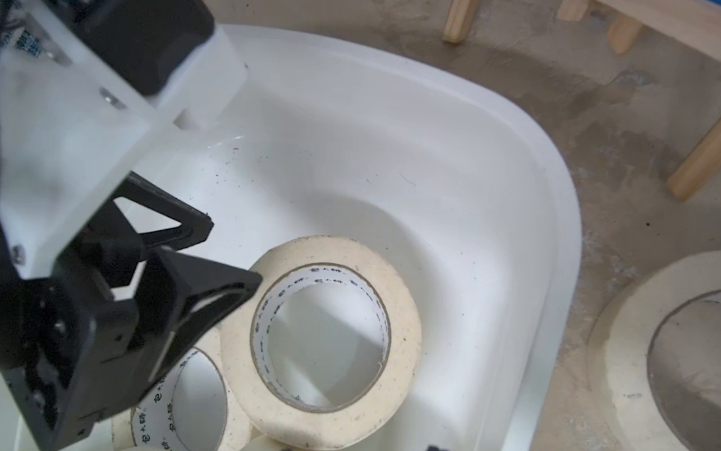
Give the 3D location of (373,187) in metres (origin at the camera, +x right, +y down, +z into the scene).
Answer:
(0.010, -0.025, 0.291)

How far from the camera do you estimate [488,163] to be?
21.1cm

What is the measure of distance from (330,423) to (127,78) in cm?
17.0

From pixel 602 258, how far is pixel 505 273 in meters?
0.058

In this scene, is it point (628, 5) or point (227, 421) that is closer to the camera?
point (628, 5)

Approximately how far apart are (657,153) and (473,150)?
125mm

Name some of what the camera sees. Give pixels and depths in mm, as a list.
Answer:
- tilted roll [331,255]: 227 mm

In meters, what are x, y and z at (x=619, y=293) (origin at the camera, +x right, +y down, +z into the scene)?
(0.151, 0.037, 0.217)

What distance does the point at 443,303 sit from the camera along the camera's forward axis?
25.2cm

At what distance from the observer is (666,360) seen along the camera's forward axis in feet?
0.684

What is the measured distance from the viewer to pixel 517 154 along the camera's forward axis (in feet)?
0.602

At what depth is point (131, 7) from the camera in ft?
0.343

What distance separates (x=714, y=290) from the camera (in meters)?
0.182

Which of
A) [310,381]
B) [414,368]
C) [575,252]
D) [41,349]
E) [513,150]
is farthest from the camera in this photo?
[310,381]

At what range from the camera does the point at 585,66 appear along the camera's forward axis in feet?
0.879

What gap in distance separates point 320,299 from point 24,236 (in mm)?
186

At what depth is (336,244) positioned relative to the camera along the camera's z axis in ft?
0.752

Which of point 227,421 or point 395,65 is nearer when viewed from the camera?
point 395,65
